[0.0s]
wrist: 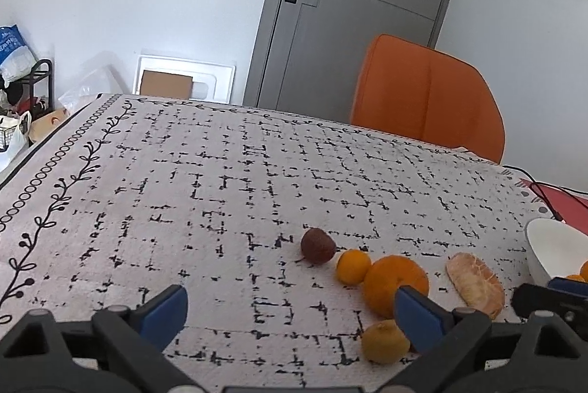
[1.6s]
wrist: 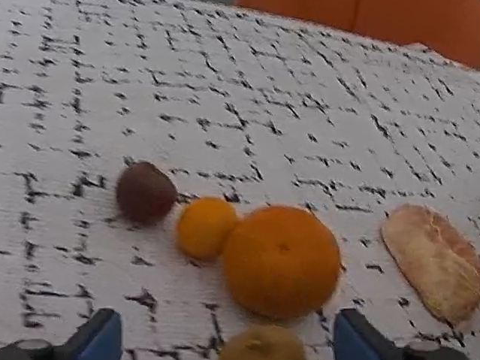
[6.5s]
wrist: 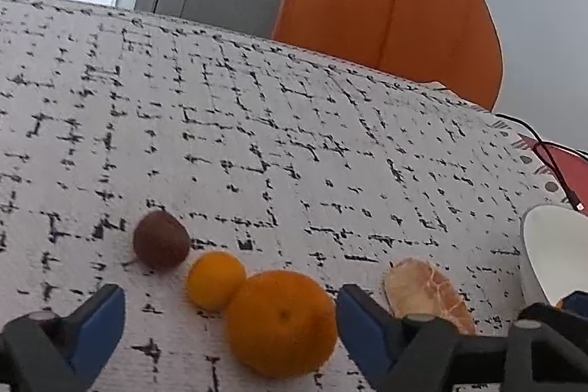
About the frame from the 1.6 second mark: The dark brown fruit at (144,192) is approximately 2.5 centimeters in width.
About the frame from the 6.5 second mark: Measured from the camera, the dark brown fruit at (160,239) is 20.1 centimeters away.
